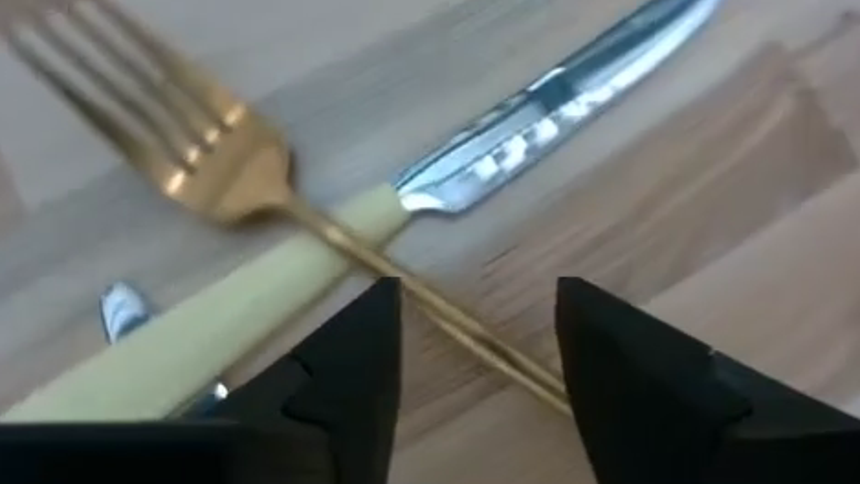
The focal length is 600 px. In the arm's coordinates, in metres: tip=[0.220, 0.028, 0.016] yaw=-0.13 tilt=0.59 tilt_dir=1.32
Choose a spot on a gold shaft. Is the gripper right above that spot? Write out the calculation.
Gold shaft: pixel (503, 358)
Where the gripper would land: (459, 312)
Offset right in the picture ≈ 0.010 m
Offset up in the picture ≈ -0.011 m
Picture right, in the arm's axes = (cos(yaw), sin(yaw)) = (cos(-0.13), sin(-0.13)) = (0.992, -0.130)
Picture up, in the arm's axes = (-sin(yaw), cos(yaw)) = (0.130, 0.992)
Move = offset right · picture right + offset up · picture up = 0.010 · (0.992, -0.130) + (-0.011) · (0.130, 0.992) = (0.008, -0.012) m
Goal = tip + move = (0.220, 0.028) + (0.008, -0.012) = (0.228, 0.016) m
Length of the move = √(0.008² + (-0.012)²) = 0.014 m
Lined up (within 0.02 m)? 0.014 < 0.02, so yes
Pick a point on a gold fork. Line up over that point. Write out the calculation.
Gold fork: pixel (186, 131)
Where the gripper would land: (459, 312)
Offset right in the picture ≈ -0.065 m
Offset up in the picture ≈ 0.042 m
Picture right, in the arm's axes = (cos(yaw), sin(yaw)) = (cos(-0.13), sin(-0.13)) = (0.992, -0.130)
Picture up, in the arm's axes = (-sin(yaw), cos(yaw)) = (0.130, 0.992)
Move = offset right · picture right + offset up · picture up = -0.065 · (0.992, -0.130) + 0.042 · (0.130, 0.992) = (-0.059, 0.050) m
Goal = tip + move = (0.220, 0.028) + (-0.059, 0.050) = (0.161, 0.078) m
Length of the move = √((-0.059)² + 0.050²) = 0.077 m
Lined up before moving (within 0.02 m)? 0.077 ≥ 0.02, so no
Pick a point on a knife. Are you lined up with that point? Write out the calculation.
Knife: pixel (132, 385)
Where the gripper would land: (459, 312)
Offset right in the picture ≈ -0.069 m
Offset up in the picture ≈ -0.016 m
Picture right, in the arm's axes = (cos(yaw), sin(yaw)) = (cos(-0.13), sin(-0.13)) = (0.992, -0.130)
Picture up, in the arm's axes = (-sin(yaw), cos(yaw)) = (0.130, 0.992)
Move = offset right · picture right + offset up · picture up = -0.069 · (0.992, -0.130) + (-0.016) · (0.130, 0.992) = (-0.071, -0.007) m
Goal = tip + move = (0.220, 0.028) + (-0.071, -0.007) = (0.149, 0.021) m
Length of the move = √((-0.071)² + (-0.007)²) = 0.071 m
Lined up (within 0.02 m)? 0.071 ≥ 0.02, so no
